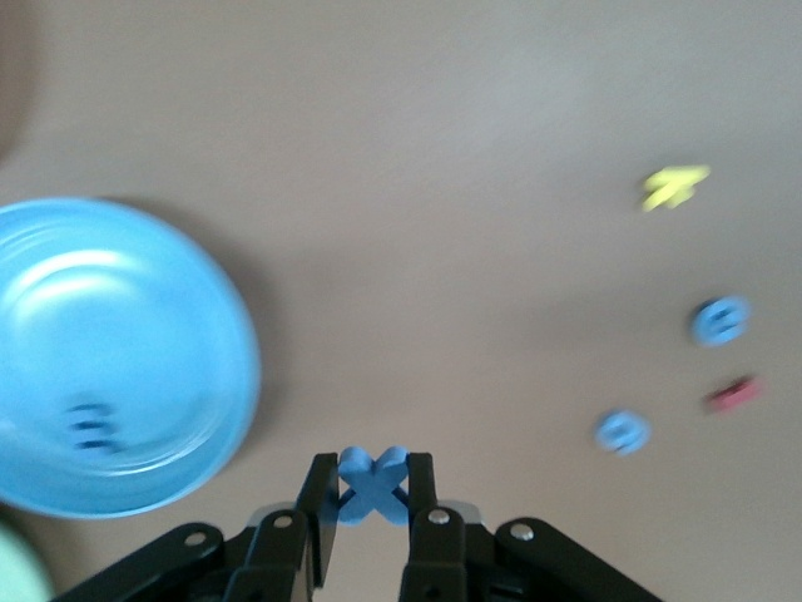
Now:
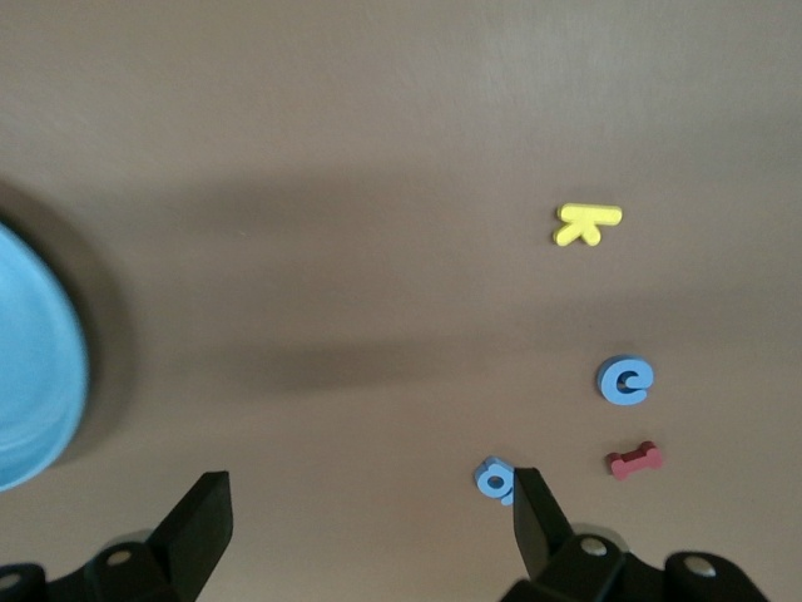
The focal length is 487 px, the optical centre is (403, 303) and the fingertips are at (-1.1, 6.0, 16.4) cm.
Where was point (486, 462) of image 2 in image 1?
[607, 415]
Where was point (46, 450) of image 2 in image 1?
[217, 453]
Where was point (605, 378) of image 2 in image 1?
[703, 320]
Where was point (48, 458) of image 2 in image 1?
[220, 459]
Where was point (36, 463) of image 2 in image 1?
[206, 466]
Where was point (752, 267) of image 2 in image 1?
out of view
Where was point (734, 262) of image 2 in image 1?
out of view
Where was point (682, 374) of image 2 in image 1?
[767, 308]
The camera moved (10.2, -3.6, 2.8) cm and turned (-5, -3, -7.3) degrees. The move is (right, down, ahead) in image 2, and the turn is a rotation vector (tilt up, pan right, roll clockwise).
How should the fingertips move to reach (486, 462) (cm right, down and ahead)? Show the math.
In image 1: (607, 415)
Lens distortion: small
Corrected for the turn = (607, 415) rotated by (5, 3, 7.3) degrees = (620, 400)
Shift in x = 620 - 486 = 134 px
Pixels from centre = 620 - 403 = 217 px
Depth = (focal length * move right - pixels from centre * move ahead) / shift = (487 * 10.2 - 217 * 2.8) / 134 = (4967.4 - 607.6) / 134 = 4359.8 / 134 = 32.5 cm
Right of the camera = (x - centre x) * depth / focal length = (486 - 403) * 32.5 / 487 = 5.5 cm
Down from the camera = (y - centre y) * depth / focal length = (462 - 303) * 32.5 / 487 = 10.6 cm
From the fingertips = (right, down, depth) - fingertips = (5.5, 10.6, 32.5) - (-1.1, 6.0, 16.4) = (6.6, 4.6, 16.1) cm
Between the fingers? no
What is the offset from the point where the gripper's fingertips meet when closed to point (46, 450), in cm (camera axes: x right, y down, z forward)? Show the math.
In image 1: (217, 453)
Lens distortion: small
Corrected for the turn = (217, 453) rotated by (5, 3, 7.3) degrees = (235, 383)
Shift in x = 235 - 46 = 189 px
Pixels from centre = 235 - 403 = -168 px
Depth = (focal length * move right - pixels from centre * move ahead) / shift = (487 * 10.2 - (-168) * 2.8) / 189 = (4967.4 - (-470.4)) / 189 = 5437.8 / 189 = 28.8 cm
Right of the camera ~ -21.4 cm
Down from the camera ~ 8.9 cm
From the fingertips = (right, down, depth) - fingertips = (-21.4, 8.9, 28.8) - (-1.1, 6.0, 16.4) = (-20.3, 2.9, 12.4) cm
Between the fingers? no
